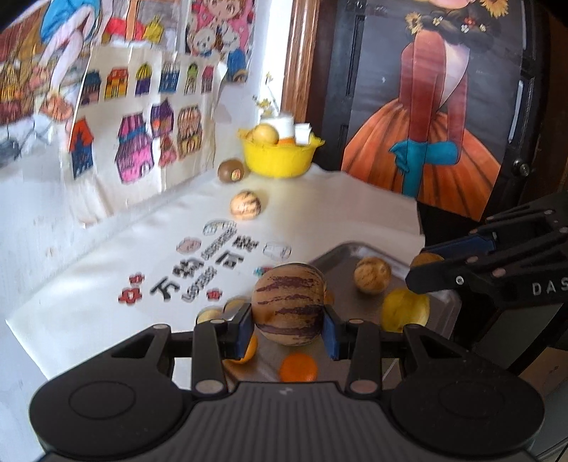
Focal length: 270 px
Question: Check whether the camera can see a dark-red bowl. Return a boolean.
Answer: false

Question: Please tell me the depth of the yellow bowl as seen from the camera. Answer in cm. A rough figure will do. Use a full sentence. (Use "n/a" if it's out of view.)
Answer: The distance from the camera to the yellow bowl is 57 cm.

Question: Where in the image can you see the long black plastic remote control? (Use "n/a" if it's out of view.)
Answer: n/a

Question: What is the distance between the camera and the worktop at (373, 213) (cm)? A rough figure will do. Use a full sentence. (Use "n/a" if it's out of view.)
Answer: The photo places the worktop at (373, 213) at a depth of 54 cm.

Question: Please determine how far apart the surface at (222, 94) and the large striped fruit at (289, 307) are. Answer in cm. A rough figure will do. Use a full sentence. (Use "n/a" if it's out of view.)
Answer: distance from the surface at (222, 94) to the large striped fruit at (289, 307) is roughly 57 cm

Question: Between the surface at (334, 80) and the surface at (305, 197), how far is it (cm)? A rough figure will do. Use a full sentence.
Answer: As the crow flies, the surface at (305, 197) to the surface at (334, 80) is 53 cm.

